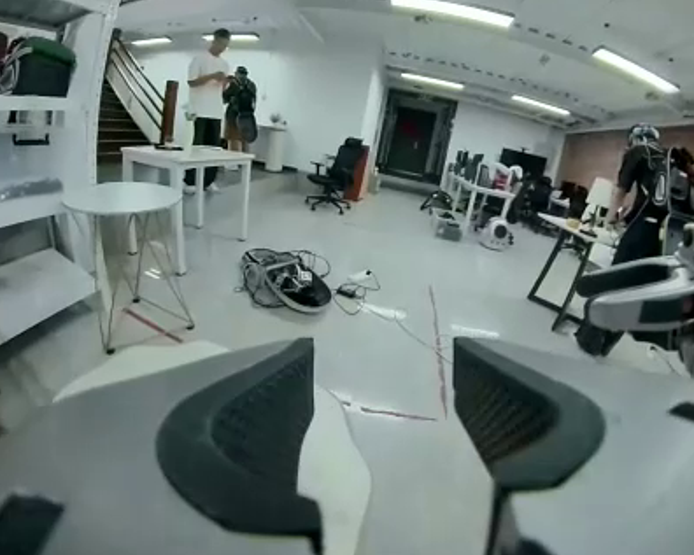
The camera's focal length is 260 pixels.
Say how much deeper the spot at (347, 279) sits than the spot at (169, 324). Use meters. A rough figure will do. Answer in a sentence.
The spot at (347, 279) is farther by 0.7 m.
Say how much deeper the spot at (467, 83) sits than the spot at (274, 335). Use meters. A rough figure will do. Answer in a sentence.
The spot at (467, 83) is farther by 2.3 m.
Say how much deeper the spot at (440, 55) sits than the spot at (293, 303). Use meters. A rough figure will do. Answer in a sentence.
The spot at (440, 55) is farther by 1.7 m.
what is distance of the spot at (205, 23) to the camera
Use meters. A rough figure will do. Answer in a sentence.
It's roughly 3.3 m from the lens.
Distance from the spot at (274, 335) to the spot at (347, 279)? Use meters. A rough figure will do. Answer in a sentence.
My estimate is 0.8 m.
